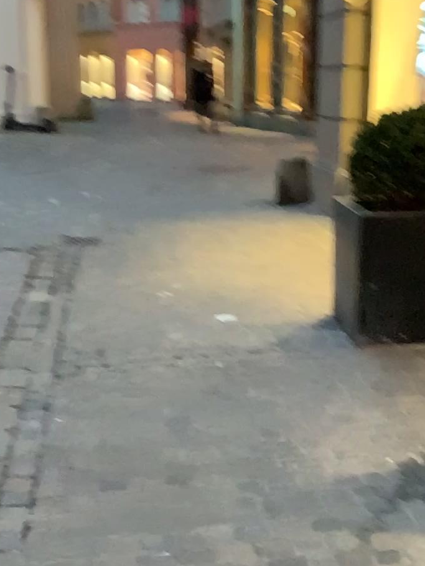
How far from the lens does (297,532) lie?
8.82ft

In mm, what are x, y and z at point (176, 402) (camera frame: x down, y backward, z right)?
(457, -3757, -138)

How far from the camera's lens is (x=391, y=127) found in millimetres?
4442

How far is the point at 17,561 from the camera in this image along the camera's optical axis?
2.58 metres

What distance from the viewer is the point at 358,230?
436cm

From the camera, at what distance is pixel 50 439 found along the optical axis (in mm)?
3413

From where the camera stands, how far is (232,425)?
11.5ft

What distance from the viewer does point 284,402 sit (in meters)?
3.72

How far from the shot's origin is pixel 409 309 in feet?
14.5

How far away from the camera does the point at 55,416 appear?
11.9 feet
